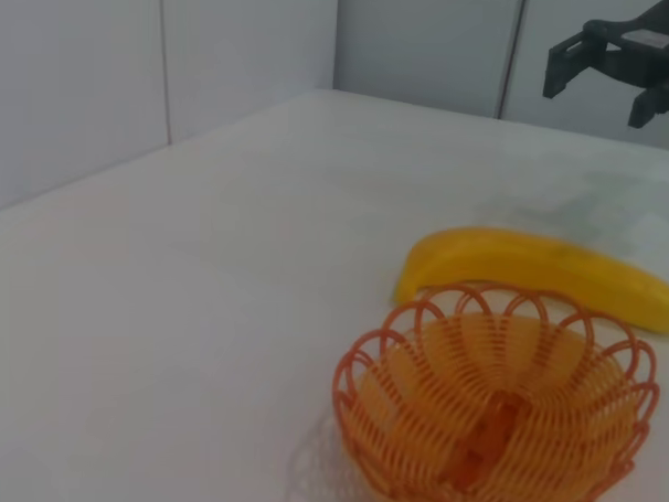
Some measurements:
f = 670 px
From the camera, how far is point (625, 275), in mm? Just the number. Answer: 439
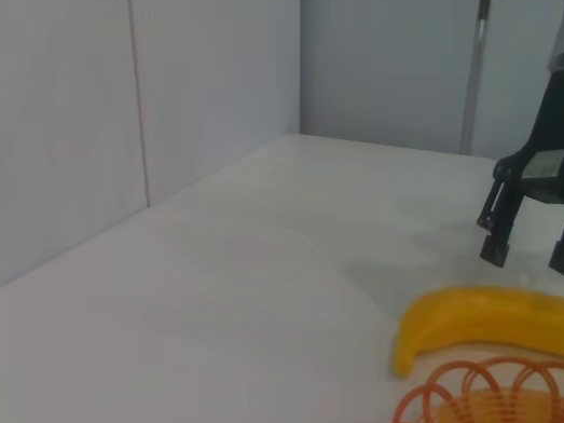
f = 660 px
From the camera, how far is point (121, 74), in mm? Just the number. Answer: 607
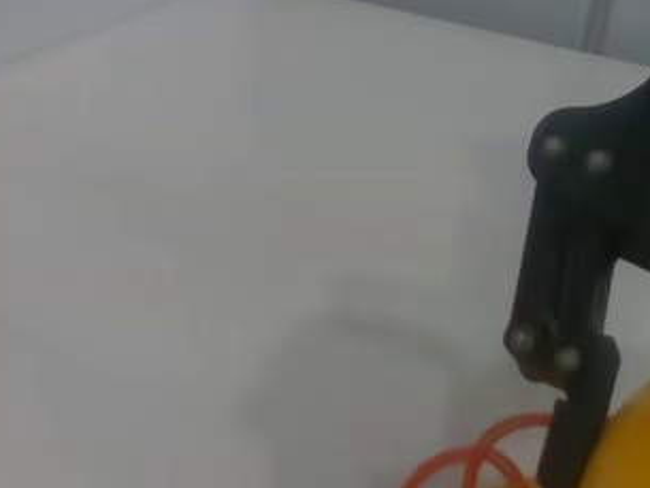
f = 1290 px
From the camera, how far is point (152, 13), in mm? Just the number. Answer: 839
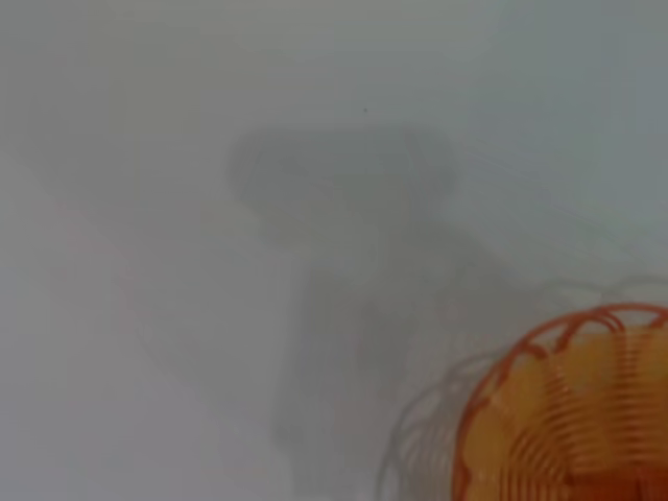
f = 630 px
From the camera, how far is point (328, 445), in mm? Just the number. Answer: 266
